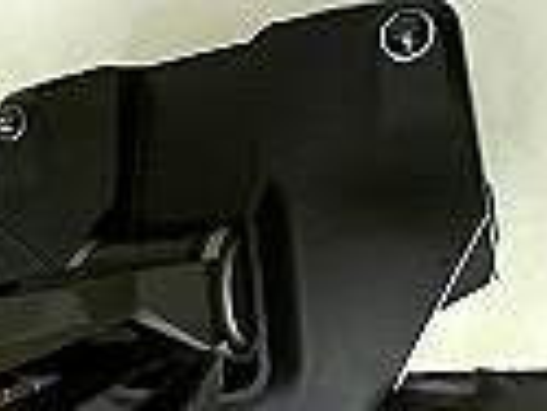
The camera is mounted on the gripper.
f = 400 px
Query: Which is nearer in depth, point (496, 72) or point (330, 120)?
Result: point (330, 120)
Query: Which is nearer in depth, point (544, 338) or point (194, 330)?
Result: point (194, 330)
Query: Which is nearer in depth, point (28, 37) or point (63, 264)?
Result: point (63, 264)
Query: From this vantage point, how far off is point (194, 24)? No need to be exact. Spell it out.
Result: eighty-one centimetres
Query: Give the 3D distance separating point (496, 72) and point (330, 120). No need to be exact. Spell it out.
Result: thirty-nine centimetres
